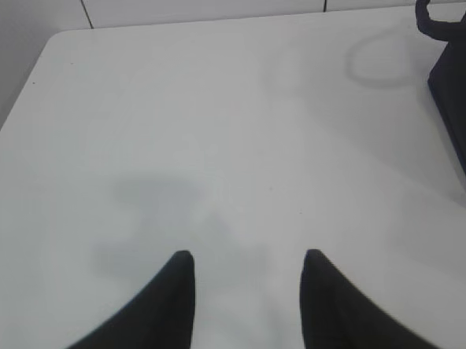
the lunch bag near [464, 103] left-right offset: 248 mm right
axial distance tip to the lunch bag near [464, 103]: 339 mm
